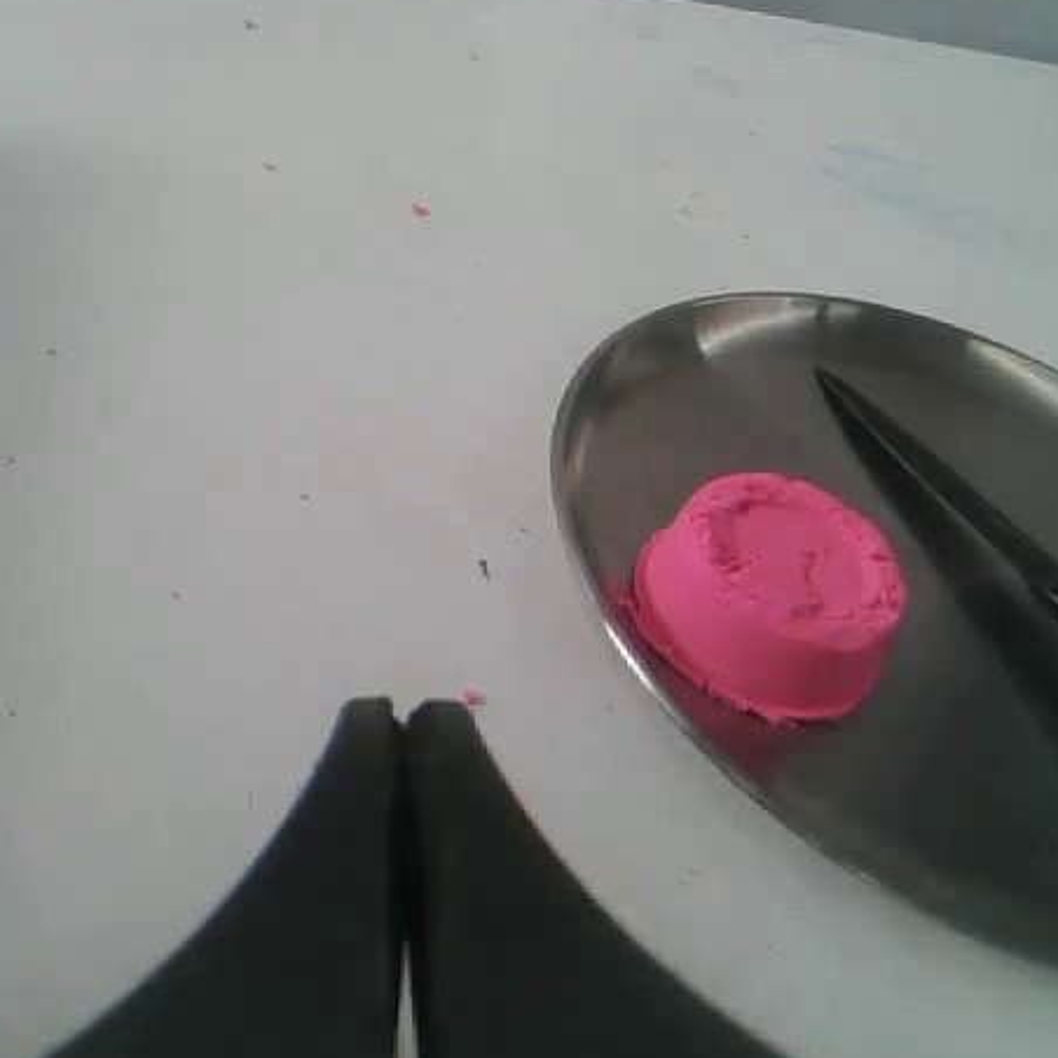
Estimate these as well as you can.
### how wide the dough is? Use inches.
2.7

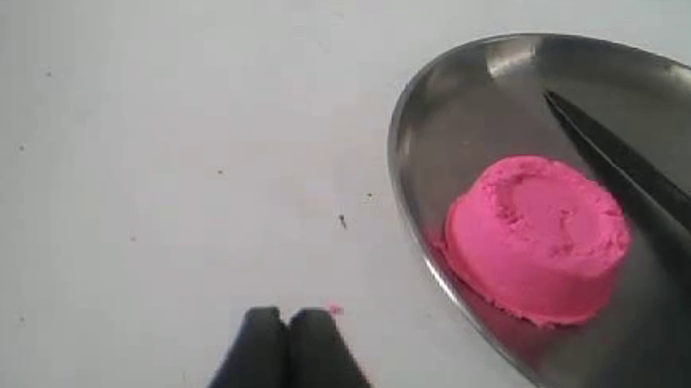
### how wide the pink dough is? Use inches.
2.8

